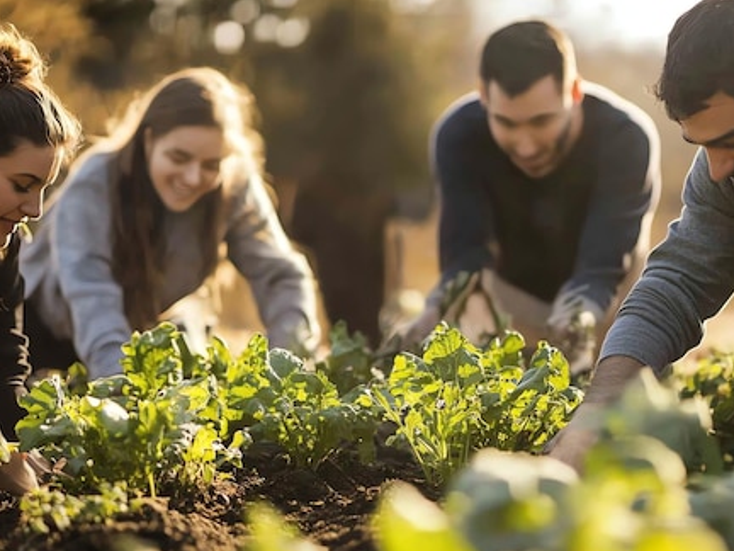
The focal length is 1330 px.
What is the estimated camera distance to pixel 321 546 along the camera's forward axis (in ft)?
8.67

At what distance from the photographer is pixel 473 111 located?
5.92 meters

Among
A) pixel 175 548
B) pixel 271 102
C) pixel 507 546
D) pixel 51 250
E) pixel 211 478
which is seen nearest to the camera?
pixel 507 546

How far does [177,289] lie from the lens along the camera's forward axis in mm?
5632

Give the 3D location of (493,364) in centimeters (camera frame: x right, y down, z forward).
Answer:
(33, 23, 343)

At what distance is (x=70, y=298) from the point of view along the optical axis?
507 cm

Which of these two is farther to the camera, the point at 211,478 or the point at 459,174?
the point at 459,174

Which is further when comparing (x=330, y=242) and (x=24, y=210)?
(x=330, y=242)

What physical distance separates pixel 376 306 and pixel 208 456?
33.2ft

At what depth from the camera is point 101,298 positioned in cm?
505

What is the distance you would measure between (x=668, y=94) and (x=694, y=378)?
1498 mm

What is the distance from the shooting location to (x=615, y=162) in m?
5.60

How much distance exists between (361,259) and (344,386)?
921cm

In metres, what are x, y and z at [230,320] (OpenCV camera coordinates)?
(-1.41, 0.47, 13.86)

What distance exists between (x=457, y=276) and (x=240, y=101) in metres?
1.22

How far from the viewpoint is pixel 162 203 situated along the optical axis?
5441mm

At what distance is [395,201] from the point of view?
14.4 m

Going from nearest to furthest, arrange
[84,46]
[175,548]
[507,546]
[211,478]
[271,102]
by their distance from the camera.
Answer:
1. [507,546]
2. [175,548]
3. [211,478]
4. [84,46]
5. [271,102]

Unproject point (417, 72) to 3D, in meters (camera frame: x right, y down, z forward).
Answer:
(0.54, -2.17, 14.25)

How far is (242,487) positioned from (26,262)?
9.50 feet

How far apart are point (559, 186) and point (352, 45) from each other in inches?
326

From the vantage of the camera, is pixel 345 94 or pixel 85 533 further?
pixel 345 94

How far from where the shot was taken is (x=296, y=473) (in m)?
3.37
